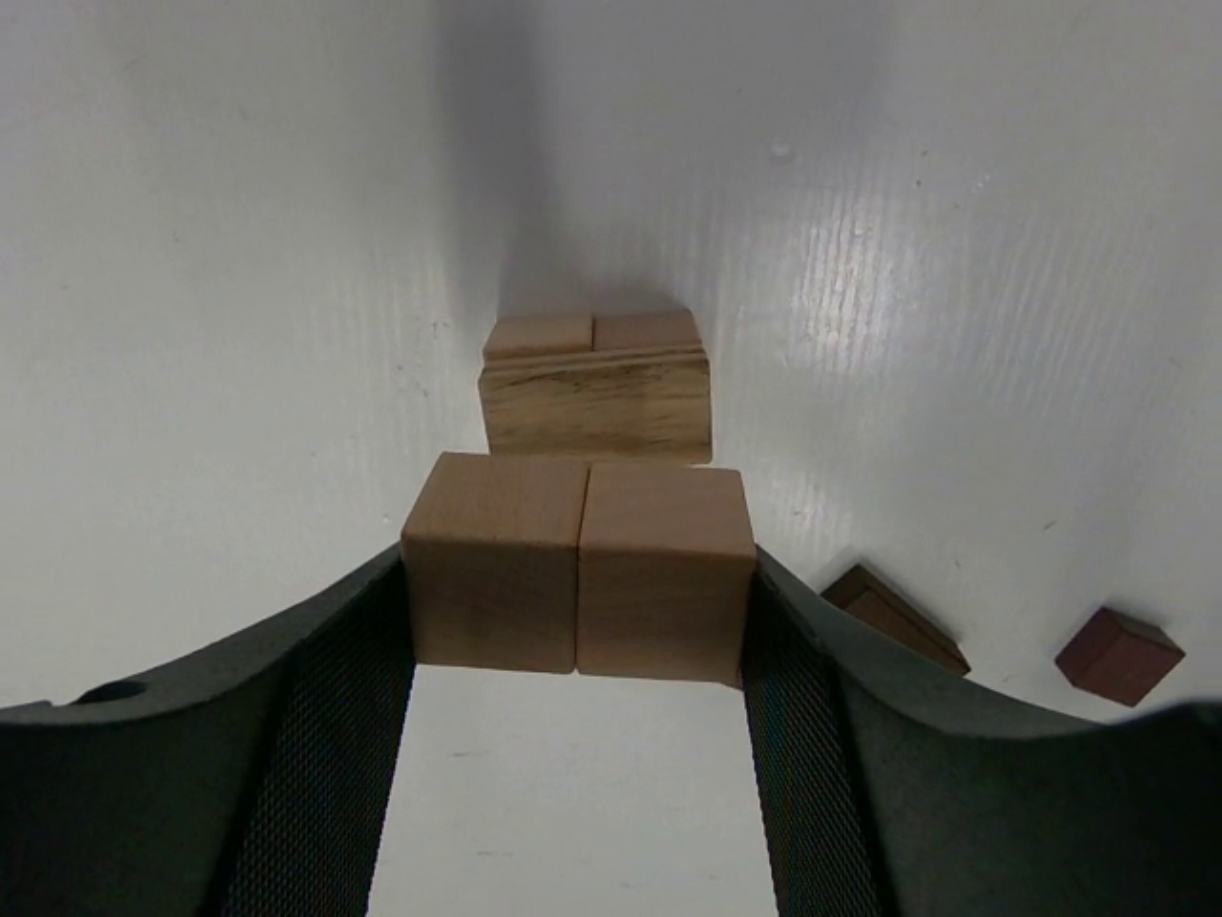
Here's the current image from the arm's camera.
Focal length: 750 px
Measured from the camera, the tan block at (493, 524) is 13 centimeters away.
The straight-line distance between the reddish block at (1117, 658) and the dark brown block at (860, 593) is 10 centimeters.
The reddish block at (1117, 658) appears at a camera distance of 27 centimeters.
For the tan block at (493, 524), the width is 3 centimeters.
